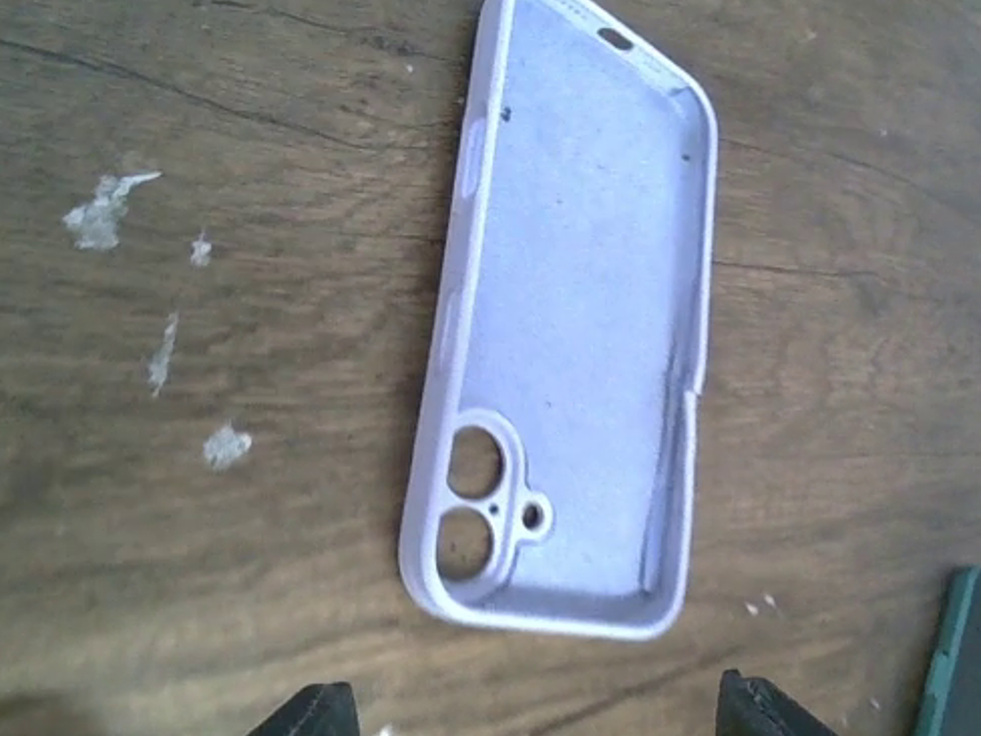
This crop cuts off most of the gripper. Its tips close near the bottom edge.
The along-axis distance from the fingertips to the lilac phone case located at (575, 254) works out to 123 mm.
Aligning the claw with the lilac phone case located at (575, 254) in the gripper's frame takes 10 mm right and 32 mm up.
